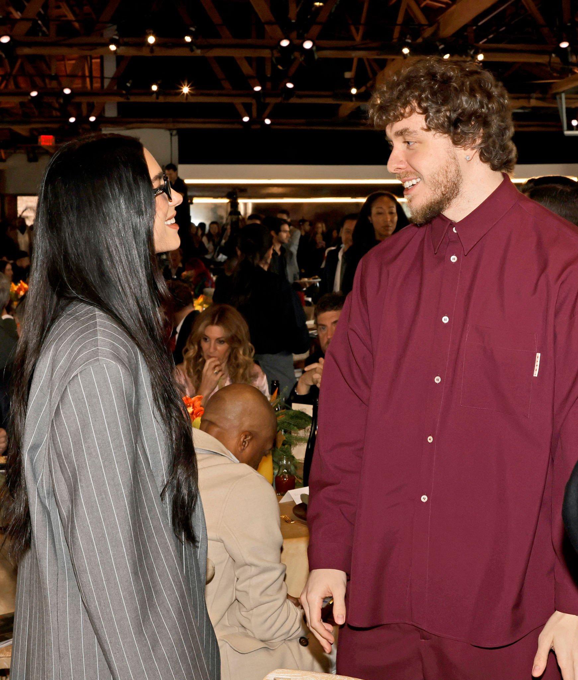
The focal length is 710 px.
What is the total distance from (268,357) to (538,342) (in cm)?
377

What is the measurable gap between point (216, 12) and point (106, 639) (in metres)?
10.3

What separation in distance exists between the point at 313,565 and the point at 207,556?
1.27 ft

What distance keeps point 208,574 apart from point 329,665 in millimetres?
814

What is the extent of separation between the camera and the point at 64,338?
111 centimetres

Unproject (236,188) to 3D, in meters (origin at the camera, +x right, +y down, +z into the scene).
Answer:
(-1.06, -3.04, 14.30)

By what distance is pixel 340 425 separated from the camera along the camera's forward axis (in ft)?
5.42

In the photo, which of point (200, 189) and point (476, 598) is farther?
point (200, 189)

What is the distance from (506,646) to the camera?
1446 millimetres

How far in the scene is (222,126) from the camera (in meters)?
14.2

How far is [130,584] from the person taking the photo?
105 cm

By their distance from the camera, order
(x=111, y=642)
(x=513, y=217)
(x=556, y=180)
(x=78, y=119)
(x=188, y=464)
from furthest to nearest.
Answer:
(x=78, y=119) → (x=556, y=180) → (x=513, y=217) → (x=188, y=464) → (x=111, y=642)

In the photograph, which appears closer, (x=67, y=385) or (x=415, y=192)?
(x=67, y=385)

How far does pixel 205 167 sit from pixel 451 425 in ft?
43.5

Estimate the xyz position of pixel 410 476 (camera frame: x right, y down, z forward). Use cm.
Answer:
(26, 29, 153)

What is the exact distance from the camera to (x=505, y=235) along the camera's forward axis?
1.51m

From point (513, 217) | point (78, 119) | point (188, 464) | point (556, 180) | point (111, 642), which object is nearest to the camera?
point (111, 642)

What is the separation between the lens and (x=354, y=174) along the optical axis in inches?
563

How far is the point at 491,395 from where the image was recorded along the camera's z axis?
1.44m

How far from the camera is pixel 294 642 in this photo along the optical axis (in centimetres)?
213

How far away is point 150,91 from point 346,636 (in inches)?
481

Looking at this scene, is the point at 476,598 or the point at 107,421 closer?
the point at 107,421

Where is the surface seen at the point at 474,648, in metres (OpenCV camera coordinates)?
(0.38, 0.63, 1.45)
